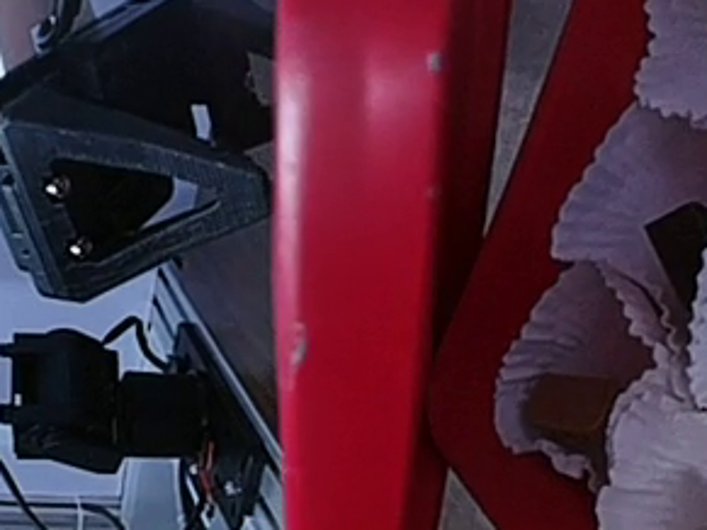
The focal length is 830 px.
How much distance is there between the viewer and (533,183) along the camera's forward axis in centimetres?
23.7

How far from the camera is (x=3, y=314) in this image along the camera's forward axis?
72.6cm

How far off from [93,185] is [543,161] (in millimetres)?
134

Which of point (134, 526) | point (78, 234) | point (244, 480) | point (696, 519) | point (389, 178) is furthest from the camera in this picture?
point (134, 526)

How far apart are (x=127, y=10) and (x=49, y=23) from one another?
30mm

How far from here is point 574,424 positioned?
0.804 ft

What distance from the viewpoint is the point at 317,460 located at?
0.07 m

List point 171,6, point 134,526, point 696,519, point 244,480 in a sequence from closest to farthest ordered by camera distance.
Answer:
point 696,519
point 171,6
point 244,480
point 134,526

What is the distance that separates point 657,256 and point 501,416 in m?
0.07

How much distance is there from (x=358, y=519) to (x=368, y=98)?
0.120 ft

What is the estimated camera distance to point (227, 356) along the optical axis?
58.5cm

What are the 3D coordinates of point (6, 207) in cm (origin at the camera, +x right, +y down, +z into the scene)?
(-11.0, -1.7, 24.5)

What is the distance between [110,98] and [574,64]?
14.4 cm

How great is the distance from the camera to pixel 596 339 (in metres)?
0.25

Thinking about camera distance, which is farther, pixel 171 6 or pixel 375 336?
pixel 171 6

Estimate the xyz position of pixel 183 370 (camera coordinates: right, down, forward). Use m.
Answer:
(-0.132, 0.083, 0.631)

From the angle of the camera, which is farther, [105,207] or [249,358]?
[249,358]

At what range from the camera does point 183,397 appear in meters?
0.57

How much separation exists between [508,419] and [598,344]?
0.123 ft

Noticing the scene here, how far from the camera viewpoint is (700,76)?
216 mm

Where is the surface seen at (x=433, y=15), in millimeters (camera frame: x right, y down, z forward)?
(5, -15, 48)

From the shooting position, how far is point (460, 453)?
0.25 metres

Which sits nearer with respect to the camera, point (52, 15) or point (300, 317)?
point (300, 317)
